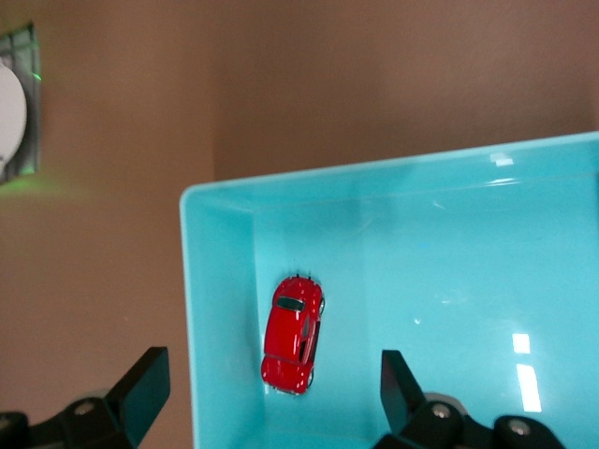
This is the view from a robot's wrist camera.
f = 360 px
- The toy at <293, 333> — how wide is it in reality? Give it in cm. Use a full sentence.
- The breadth of the toy at <293, 333> is about 4.7 centimetres.
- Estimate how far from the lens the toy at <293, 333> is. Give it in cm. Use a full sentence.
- The camera sees the toy at <293, 333> at a depth of 30.6 centimetres.
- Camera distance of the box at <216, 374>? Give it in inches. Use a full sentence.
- Along the camera's viewing axis, the box at <216, 374> is 10.9 inches out.
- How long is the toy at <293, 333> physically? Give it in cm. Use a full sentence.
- Physically, the toy at <293, 333> is about 10.0 centimetres in length.
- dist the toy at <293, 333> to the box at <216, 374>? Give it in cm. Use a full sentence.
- distance from the toy at <293, 333> to the box at <216, 374> is roughly 6.9 centimetres
